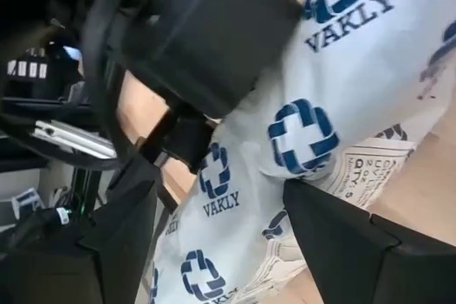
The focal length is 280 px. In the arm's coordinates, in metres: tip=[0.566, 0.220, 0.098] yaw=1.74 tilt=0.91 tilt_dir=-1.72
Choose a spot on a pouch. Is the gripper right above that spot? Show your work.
Pouch: pixel (273, 165)
Spot straight below the gripper: (239, 194)
Error right in the image ≈ 0.015 m
Error up in the image ≈ 0.014 m
Image right, in the arm's axes = (cos(yaw), sin(yaw)) = (cos(1.74), sin(1.74)) = (-0.168, 0.986)
Image up, in the arm's axes = (-sin(yaw), cos(yaw)) = (-0.986, -0.168)
Move = error right × image right + error up × image up = 0.015 × (-0.168, 0.986) + 0.014 × (-0.986, -0.168) = (-0.016, 0.012) m
New position = tip + move = (0.566, 0.220) + (-0.016, 0.012) = (0.550, 0.232) m
Distance to move = √((-0.016)² + 0.012²) = 0.02000 m
Lined up (within 0.02 m)? 0.02000 ≥ 0.02, so no
